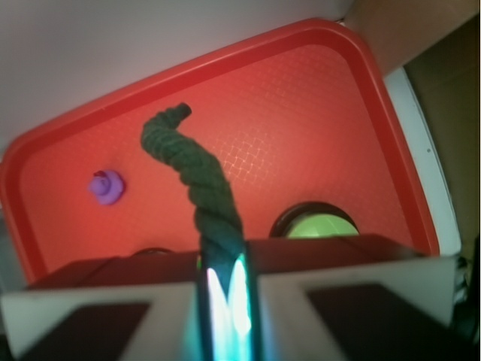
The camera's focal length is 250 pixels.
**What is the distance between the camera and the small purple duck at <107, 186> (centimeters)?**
approx. 23.0cm

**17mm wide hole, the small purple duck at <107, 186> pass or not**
no

